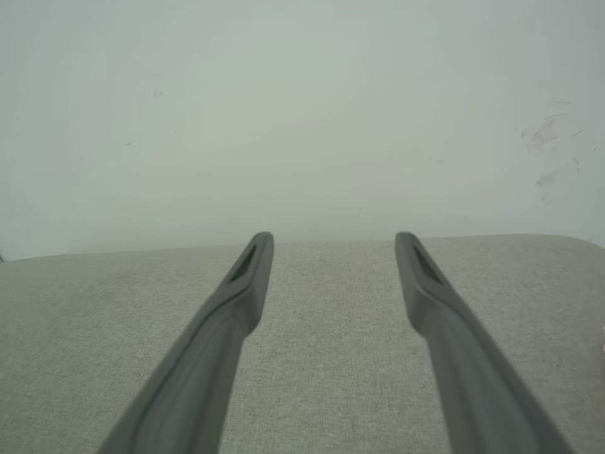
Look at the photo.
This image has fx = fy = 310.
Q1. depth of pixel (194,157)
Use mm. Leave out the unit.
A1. 674

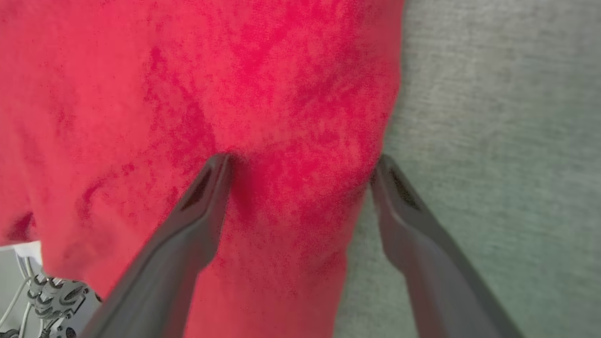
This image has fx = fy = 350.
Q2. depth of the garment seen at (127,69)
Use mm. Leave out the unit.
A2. 112

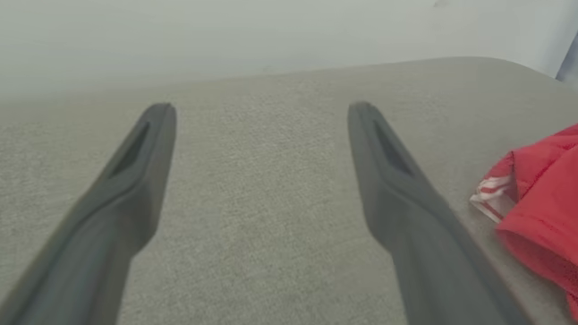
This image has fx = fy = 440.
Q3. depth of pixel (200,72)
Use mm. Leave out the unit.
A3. 634

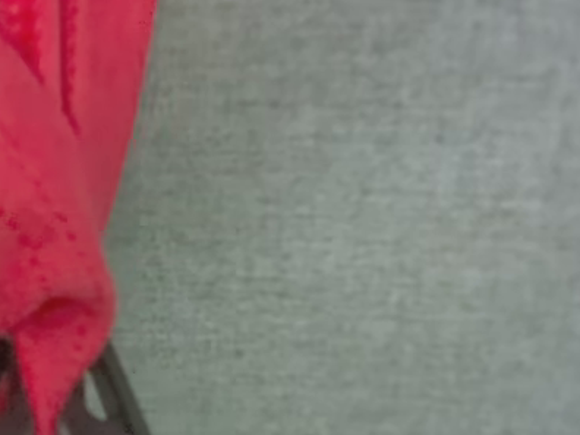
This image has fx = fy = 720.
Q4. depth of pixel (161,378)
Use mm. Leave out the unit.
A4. 112

